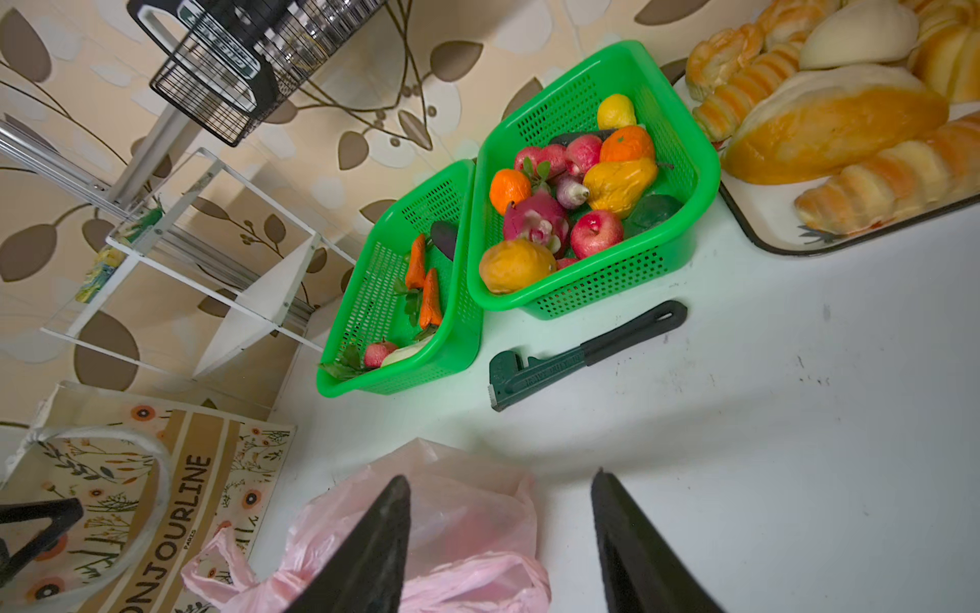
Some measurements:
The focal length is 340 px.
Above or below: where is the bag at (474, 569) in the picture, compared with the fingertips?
below
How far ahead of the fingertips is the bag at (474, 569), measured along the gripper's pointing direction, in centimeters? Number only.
4.8
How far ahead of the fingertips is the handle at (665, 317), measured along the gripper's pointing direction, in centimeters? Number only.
22.5
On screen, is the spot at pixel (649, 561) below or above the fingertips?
below
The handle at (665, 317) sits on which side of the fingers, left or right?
right
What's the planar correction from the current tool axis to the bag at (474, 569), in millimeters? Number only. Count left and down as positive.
+14, +129
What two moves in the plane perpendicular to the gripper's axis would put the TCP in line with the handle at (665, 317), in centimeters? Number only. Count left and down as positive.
-16.1, +7.8
